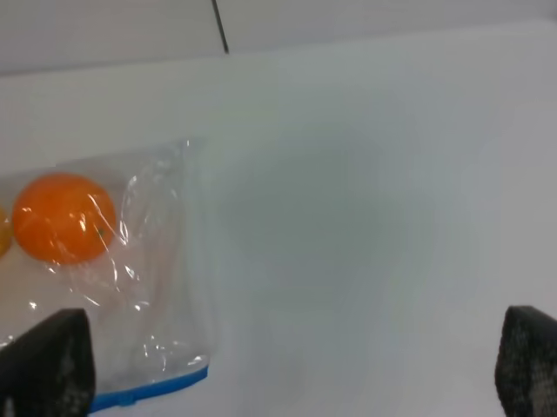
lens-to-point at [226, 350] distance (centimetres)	36
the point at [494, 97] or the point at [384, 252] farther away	point at [494, 97]
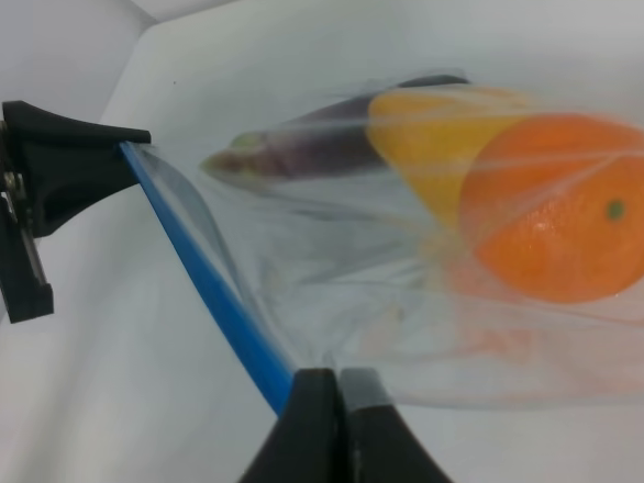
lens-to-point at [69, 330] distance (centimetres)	60
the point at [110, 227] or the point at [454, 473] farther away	point at [110, 227]
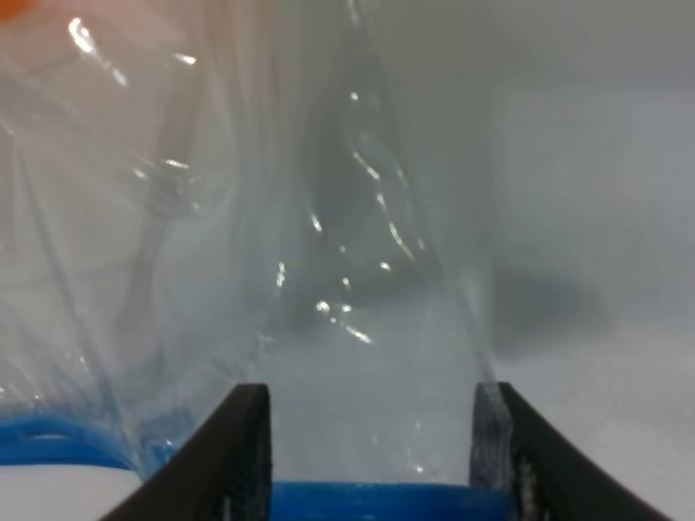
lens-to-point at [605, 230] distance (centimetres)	13
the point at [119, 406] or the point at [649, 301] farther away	point at [119, 406]
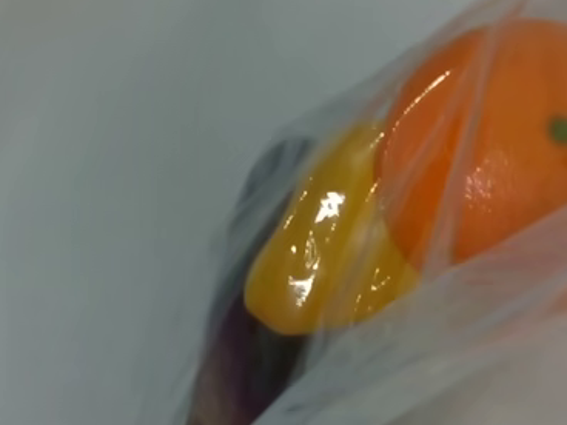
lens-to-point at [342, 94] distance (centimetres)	41
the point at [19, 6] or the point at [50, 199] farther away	point at [19, 6]
